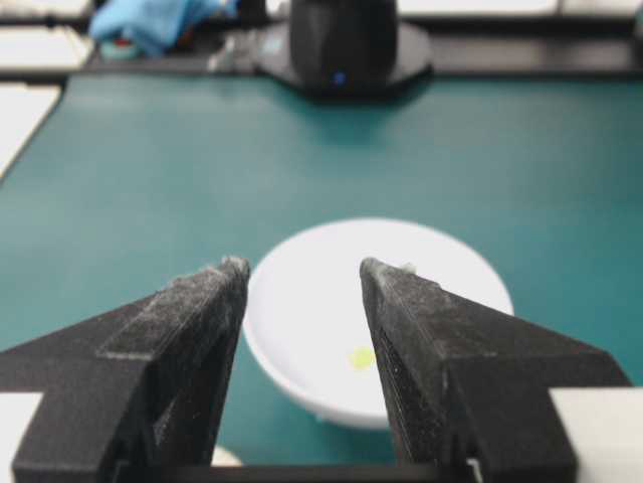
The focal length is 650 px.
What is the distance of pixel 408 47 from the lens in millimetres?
747

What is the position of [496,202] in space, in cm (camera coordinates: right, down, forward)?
(15.4, -4.1, 56.3)

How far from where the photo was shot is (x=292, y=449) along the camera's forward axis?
376 mm

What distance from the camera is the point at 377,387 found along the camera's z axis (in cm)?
39.7

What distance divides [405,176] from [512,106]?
0.614 feet

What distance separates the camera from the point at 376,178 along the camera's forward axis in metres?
0.591

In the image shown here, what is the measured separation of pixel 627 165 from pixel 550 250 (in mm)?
162

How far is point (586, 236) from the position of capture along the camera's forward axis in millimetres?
526

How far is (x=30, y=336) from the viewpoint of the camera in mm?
445

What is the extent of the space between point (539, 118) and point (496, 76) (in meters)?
0.098

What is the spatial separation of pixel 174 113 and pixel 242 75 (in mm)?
98

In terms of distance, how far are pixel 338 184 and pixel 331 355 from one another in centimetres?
21.1

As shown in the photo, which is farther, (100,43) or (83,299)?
(100,43)

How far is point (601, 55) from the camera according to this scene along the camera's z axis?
79.2 cm

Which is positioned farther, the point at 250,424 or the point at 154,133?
the point at 154,133

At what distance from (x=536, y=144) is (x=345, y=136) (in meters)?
0.186

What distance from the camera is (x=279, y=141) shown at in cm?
64.0

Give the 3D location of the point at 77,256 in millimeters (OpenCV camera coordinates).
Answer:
(-187, 4, 511)

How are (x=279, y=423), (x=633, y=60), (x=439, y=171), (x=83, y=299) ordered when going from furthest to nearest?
(x=633, y=60) > (x=439, y=171) > (x=83, y=299) > (x=279, y=423)

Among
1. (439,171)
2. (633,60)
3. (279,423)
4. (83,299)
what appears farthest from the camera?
(633,60)

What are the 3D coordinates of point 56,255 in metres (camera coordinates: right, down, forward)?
(-0.204, 0.003, 0.512)

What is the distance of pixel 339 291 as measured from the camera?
1.438 feet

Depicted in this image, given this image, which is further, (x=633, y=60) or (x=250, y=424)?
(x=633, y=60)
